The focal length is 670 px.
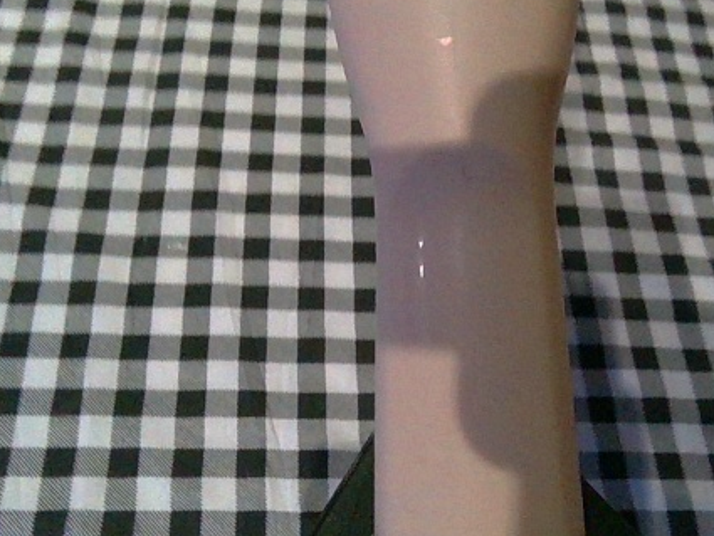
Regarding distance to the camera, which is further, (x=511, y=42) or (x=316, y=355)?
(x=316, y=355)

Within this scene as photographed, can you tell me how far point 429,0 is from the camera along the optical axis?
3.43 inches

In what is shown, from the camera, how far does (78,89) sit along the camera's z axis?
0.956ft

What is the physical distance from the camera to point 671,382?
24.2cm

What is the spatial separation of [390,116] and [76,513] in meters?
0.184

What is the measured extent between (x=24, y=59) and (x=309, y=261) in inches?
6.16

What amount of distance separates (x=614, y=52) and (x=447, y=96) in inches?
10.62

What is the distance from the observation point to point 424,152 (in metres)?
0.084

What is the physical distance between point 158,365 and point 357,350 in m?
0.070

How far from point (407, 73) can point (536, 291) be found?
33 millimetres

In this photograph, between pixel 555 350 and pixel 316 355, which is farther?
pixel 316 355

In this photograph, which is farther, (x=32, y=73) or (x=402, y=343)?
(x=32, y=73)

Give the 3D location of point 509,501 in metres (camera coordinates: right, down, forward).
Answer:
(0.016, 0.025, 0.068)

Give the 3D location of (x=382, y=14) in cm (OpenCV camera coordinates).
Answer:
(0.3, -3.4, 9.1)

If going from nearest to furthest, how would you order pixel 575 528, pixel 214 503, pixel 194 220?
pixel 575 528 < pixel 214 503 < pixel 194 220

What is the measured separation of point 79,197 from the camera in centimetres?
26.7

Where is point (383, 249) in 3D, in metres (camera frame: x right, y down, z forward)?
(0.003, -0.002, 0.085)

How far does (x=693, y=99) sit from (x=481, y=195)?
0.275 m

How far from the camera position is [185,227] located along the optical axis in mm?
263

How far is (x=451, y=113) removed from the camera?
0.083 meters

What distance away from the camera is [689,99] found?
305 millimetres

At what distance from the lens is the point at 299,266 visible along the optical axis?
25.7 centimetres

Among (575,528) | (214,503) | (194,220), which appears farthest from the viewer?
(194,220)
